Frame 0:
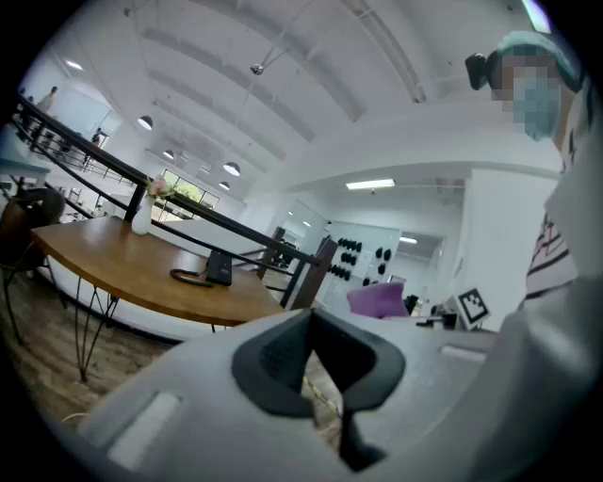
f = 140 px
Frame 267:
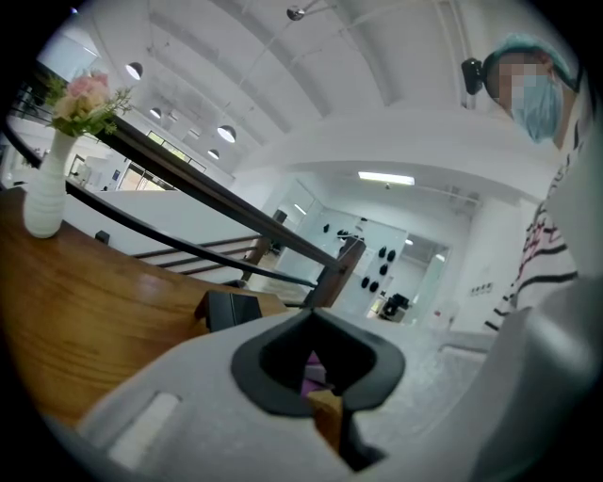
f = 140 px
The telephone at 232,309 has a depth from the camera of 0.3 metres.
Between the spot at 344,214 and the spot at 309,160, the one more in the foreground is the spot at 309,160.
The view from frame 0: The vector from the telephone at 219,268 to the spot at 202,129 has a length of 6.2 metres.
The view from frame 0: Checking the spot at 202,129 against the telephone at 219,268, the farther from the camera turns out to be the spot at 202,129.
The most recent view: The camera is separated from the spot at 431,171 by 1.1 metres.
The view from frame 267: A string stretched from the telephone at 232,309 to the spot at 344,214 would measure 4.4 metres.
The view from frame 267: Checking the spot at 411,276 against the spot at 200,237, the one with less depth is the spot at 200,237.
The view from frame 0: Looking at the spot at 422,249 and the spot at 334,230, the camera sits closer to the spot at 422,249.
